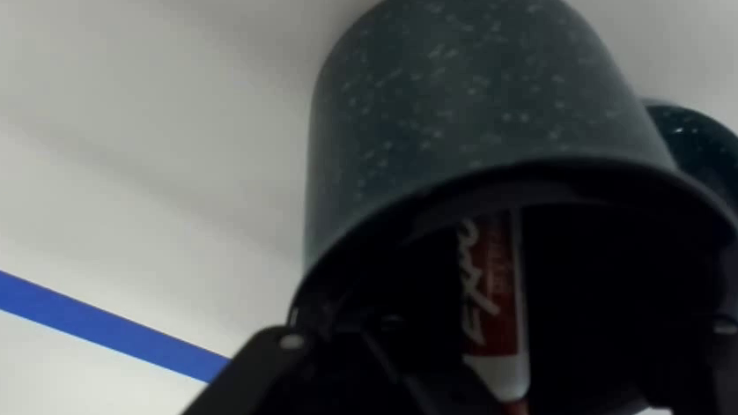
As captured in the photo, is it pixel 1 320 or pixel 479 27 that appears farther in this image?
pixel 1 320

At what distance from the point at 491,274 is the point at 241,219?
0.397 feet

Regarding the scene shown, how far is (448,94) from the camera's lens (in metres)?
0.131

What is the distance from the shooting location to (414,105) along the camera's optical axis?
13.3cm

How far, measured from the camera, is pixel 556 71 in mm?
135

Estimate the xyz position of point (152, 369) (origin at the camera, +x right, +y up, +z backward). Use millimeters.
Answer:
(-99, -74, -299)

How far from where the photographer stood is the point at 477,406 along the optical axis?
9.2cm

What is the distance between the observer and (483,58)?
0.138m

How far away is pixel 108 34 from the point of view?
0.604ft

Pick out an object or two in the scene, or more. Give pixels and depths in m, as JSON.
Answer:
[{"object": "orange marker", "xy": [497, 296], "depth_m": 0.139}]

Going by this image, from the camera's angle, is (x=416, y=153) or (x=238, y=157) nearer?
(x=416, y=153)

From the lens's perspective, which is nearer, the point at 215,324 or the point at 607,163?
the point at 607,163

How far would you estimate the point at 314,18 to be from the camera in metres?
0.183

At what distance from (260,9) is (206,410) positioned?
0.118 meters

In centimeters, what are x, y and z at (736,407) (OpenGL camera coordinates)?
(5.3, -2.9, -9.1)

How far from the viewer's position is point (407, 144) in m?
0.124

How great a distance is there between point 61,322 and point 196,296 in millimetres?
59

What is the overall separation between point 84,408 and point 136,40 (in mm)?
211
